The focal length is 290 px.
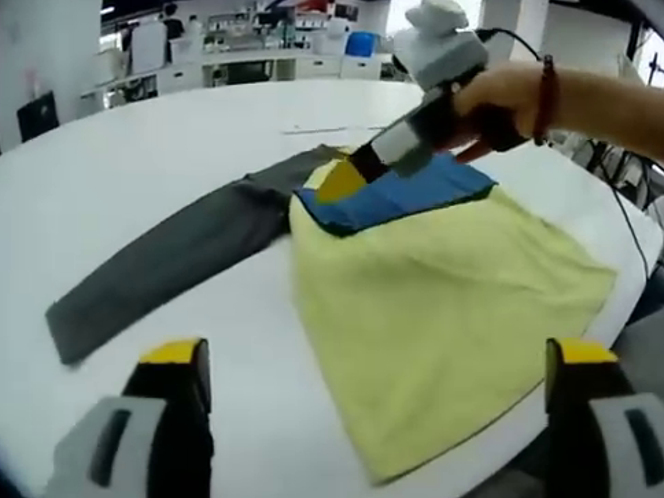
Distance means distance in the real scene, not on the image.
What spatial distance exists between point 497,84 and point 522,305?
20.3 centimetres

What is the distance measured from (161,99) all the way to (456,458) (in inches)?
46.35

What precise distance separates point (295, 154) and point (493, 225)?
0.324 metres

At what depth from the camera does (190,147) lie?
0.478 m

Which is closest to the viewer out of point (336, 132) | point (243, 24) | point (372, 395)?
point (372, 395)

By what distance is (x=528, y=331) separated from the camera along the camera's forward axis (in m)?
0.210

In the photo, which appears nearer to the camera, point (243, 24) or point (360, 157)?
point (360, 157)

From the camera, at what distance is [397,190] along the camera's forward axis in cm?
37.2

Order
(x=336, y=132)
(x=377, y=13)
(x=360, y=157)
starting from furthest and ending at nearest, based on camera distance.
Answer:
(x=377, y=13), (x=336, y=132), (x=360, y=157)

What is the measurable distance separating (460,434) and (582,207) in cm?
49.2

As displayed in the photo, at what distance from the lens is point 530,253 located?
0.289 m

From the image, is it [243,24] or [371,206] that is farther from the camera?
[243,24]

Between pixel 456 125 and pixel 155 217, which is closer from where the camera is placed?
pixel 456 125

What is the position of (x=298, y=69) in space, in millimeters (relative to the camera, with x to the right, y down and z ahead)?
(-331, -1486, 2091)

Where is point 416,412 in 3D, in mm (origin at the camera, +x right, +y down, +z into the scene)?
(53, 113, 169)

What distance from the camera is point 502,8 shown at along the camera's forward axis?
8.570 ft

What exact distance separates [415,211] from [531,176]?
338 millimetres

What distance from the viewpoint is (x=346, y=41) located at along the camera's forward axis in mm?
2158

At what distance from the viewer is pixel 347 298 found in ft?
0.798

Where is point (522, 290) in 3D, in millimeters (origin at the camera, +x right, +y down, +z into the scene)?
(190, 46, 247)

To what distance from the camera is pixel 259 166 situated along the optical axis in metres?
0.420

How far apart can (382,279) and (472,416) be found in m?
0.144

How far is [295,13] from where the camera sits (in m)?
4.727
